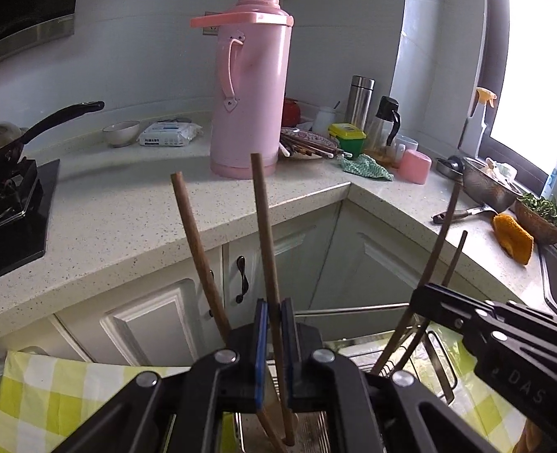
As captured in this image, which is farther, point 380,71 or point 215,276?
point 380,71

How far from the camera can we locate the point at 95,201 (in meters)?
0.355

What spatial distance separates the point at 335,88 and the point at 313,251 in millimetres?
520

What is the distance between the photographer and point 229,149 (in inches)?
17.07

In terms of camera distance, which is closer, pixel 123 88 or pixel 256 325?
pixel 256 325

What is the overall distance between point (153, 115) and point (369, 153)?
0.672 metres

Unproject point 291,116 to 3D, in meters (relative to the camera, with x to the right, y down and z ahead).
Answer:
(0.046, -0.370, 0.808)

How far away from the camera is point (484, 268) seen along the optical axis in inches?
12.93

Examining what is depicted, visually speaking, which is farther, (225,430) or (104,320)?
(104,320)

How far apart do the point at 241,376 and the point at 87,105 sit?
43.0 cm

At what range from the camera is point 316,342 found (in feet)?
0.291

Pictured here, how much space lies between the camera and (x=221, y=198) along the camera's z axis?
15.68 inches

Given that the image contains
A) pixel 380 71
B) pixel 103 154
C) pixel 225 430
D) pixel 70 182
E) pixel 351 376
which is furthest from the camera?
pixel 380 71

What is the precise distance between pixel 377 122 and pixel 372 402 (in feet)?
2.122

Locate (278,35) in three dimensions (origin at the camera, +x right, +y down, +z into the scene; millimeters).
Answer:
(1, -310, 328)

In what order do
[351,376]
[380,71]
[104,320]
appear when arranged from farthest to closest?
[380,71], [104,320], [351,376]

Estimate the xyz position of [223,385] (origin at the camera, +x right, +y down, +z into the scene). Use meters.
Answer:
(-0.017, 0.049, 0.067)

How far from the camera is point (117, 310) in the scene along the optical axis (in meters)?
0.320

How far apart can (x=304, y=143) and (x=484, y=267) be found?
45.1 cm

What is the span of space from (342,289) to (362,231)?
19.2 centimetres

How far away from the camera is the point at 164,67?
0.644m

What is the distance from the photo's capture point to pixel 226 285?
1.525 feet

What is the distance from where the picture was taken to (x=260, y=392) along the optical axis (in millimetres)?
65
